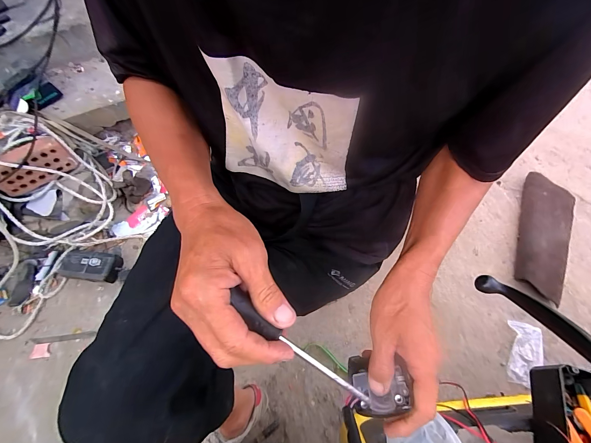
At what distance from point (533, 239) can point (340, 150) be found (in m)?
1.097

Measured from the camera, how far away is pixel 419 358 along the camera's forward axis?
25.2 centimetres

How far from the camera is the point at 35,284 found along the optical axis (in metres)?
0.887

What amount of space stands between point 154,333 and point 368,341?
74.0 cm

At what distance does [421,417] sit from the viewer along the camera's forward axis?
0.250 m

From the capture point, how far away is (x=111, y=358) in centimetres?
29.2

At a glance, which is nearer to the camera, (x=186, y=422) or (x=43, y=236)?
(x=186, y=422)

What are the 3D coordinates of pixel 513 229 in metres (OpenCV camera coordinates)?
(0.853, 0.031, 1.049)

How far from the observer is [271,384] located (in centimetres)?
81.1

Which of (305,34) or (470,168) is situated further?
(470,168)

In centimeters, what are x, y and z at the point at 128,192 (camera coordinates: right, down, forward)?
(-63.3, -10.9, 101.5)

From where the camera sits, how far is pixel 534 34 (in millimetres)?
182

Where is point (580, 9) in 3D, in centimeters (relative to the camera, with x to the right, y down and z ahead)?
(17.9, -13.3, 16.8)

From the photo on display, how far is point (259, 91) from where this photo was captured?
0.822ft

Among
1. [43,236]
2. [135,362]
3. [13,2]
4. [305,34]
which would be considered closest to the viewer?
[305,34]

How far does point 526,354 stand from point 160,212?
1360 mm

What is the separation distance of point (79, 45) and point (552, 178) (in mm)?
2033

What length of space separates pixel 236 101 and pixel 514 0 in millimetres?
210

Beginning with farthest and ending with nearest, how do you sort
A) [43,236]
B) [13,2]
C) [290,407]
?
1. [13,2]
2. [43,236]
3. [290,407]

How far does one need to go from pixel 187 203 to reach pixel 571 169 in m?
1.595

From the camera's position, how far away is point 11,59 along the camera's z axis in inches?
37.75

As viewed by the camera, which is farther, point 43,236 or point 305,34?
point 43,236

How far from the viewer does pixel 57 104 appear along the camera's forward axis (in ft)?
3.148
